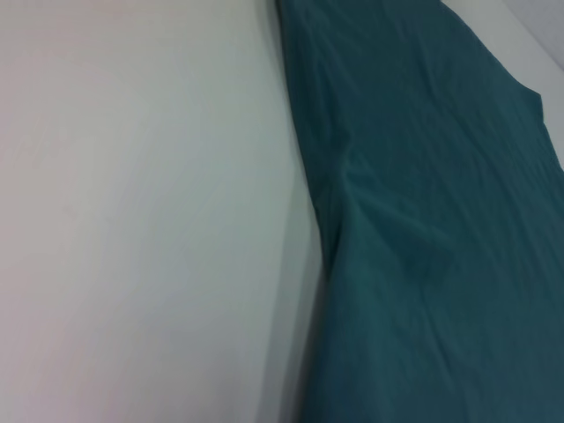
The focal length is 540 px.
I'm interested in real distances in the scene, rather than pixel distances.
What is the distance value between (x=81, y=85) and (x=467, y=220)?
0.323 m

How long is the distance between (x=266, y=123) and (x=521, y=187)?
15.10 inches

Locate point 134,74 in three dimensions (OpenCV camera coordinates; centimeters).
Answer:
(-6.5, -6.5, 24.9)

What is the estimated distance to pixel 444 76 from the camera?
573 millimetres

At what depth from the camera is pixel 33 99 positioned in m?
0.205

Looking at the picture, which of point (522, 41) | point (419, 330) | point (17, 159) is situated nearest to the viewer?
point (17, 159)

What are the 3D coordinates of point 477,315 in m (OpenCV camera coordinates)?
(0.138, 0.069, 0.371)

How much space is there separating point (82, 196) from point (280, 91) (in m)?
0.168

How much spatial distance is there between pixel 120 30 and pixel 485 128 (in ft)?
1.474

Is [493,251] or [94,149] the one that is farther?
[493,251]

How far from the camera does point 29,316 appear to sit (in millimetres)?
167

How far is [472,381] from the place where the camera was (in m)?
0.326

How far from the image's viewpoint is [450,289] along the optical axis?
36.1 centimetres

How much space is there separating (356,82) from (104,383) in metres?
0.305

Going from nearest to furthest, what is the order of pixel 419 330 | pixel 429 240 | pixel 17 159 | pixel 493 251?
pixel 17 159, pixel 419 330, pixel 429 240, pixel 493 251

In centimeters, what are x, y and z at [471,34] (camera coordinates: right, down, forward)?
(25.9, -24.0, 71.9)

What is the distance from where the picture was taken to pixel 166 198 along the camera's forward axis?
22.8 cm

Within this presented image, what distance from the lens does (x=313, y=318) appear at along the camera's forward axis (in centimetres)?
25.7

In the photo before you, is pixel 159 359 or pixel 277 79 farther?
pixel 277 79

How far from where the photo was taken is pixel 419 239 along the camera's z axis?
1.159 feet

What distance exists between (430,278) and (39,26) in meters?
0.261

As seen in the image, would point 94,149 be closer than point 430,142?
Yes

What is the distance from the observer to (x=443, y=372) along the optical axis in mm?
310
